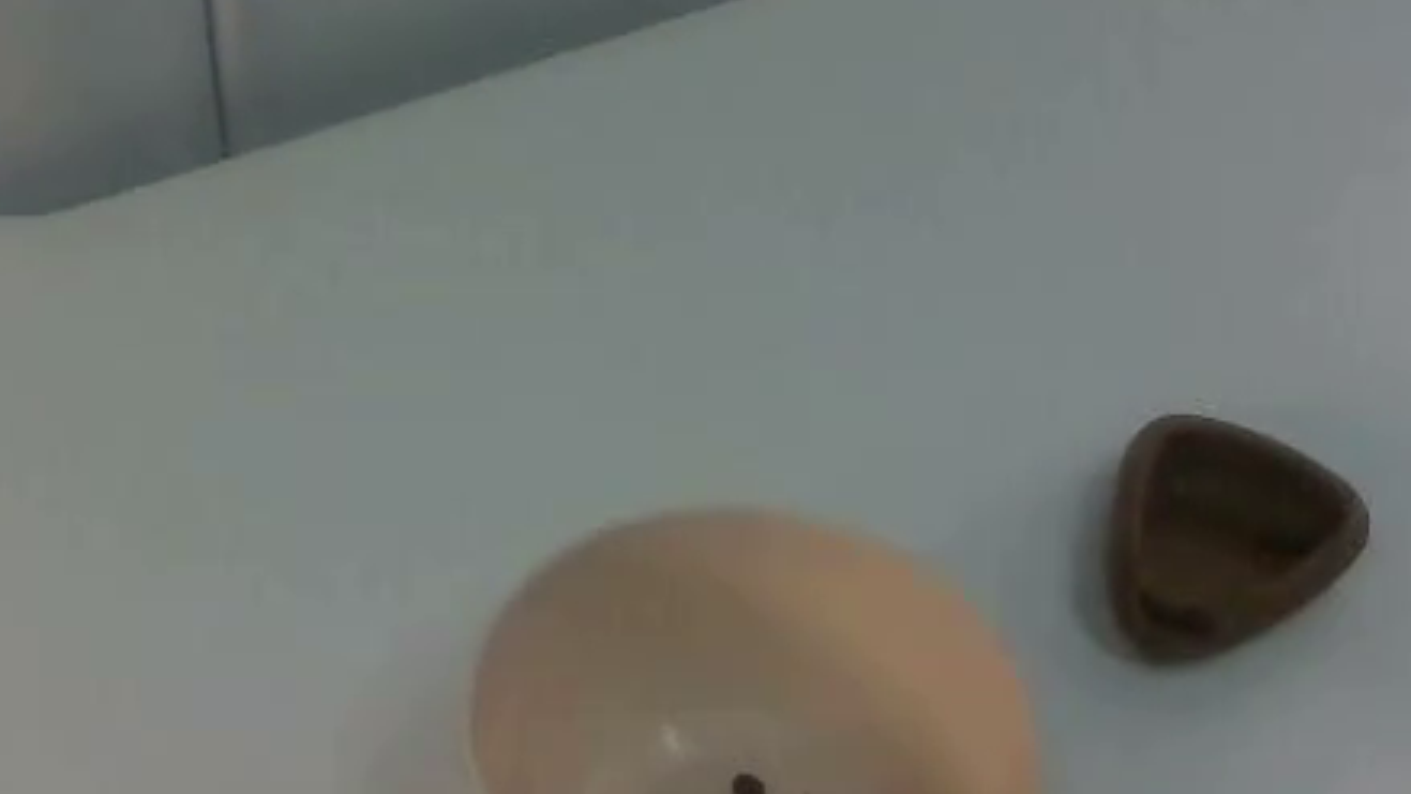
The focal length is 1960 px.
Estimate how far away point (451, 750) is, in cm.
57.5
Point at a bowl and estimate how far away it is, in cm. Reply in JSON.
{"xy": [689, 657], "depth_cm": 57.0}
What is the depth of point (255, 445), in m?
0.67
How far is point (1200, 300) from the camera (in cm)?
72.6
